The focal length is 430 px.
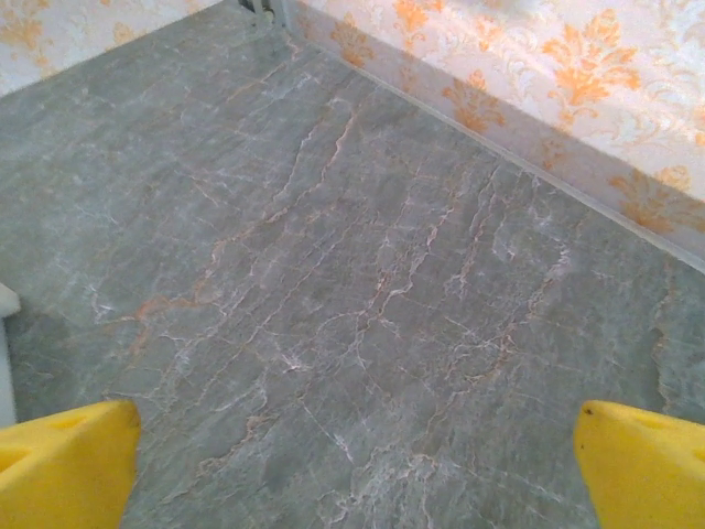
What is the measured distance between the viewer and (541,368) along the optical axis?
0.18 m

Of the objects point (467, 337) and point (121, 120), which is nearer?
point (467, 337)

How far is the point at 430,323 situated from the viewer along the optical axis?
0.19m

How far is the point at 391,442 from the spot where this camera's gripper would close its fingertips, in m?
0.08

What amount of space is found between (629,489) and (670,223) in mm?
238

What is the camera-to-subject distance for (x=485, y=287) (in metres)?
0.20

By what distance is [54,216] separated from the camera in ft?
0.83

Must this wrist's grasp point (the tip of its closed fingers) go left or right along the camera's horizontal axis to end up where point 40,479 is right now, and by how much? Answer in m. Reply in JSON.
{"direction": "left", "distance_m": 0.049}

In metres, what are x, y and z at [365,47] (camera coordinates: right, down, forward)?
(0.007, -0.189, 0.380)

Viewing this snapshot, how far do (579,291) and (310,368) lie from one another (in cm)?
12.8

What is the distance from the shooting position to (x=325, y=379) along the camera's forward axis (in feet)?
0.60

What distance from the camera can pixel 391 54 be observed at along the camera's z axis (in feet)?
1.18

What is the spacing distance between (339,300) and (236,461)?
0.08m

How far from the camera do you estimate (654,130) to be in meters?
0.23

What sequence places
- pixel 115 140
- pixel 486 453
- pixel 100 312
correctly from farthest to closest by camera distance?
pixel 115 140, pixel 100 312, pixel 486 453

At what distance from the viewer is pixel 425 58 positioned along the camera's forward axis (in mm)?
335

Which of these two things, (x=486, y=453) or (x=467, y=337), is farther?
(x=467, y=337)

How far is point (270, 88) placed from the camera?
311 millimetres

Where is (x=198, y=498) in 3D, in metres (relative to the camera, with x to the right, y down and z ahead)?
(-0.059, 0.089, 0.160)

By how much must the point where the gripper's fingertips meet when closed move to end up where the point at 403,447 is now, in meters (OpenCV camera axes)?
(0.018, 0.037, 0.071)

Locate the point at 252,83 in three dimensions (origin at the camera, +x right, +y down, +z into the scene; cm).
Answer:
(-7.7, -13.1, 31.7)

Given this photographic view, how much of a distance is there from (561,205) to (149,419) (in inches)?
8.78

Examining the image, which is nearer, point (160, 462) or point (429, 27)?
point (160, 462)

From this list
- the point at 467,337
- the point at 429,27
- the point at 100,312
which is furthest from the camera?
the point at 429,27

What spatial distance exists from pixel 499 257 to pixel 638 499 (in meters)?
0.14

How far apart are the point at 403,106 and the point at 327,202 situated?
95 millimetres

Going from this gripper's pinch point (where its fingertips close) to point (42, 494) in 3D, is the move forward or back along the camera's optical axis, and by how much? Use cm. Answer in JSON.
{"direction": "back", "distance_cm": 2.7}
